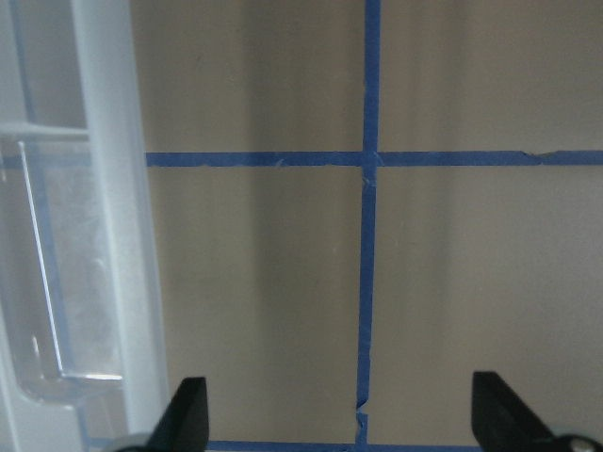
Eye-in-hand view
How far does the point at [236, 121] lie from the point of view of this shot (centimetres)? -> 30.0
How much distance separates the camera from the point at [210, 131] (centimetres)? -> 30.2
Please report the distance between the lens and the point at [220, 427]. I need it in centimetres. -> 36.5
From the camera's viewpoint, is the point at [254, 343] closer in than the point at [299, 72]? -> no
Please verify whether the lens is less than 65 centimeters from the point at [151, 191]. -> yes
